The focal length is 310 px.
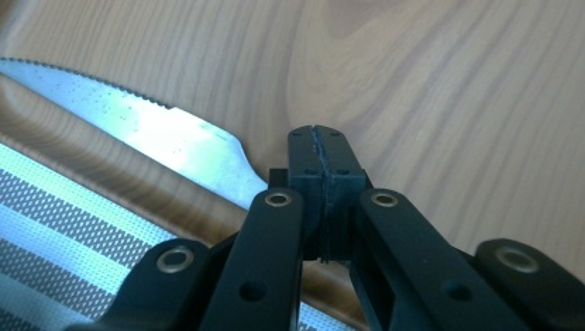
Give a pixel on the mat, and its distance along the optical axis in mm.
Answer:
[57, 228], 113 mm

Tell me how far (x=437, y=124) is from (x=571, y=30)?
61 mm

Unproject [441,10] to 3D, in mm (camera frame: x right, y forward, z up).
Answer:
(55, 112, 58)

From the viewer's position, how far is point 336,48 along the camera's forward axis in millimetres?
112

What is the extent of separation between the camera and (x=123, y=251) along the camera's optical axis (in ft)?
0.367

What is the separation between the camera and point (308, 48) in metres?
0.112

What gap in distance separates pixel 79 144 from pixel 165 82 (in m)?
0.038

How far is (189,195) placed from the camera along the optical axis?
0.109m

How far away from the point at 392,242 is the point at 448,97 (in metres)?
0.075

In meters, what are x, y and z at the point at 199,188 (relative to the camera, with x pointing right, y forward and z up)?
(-0.033, 0.109, -0.008)

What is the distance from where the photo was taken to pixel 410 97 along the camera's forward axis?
111mm

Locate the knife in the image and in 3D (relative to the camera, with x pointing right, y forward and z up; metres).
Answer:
(155, 130), at (-0.049, 0.109, 0.013)

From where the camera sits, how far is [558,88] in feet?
0.365

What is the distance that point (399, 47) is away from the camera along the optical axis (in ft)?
0.367

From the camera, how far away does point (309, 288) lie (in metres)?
0.103

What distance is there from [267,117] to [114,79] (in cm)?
5.8
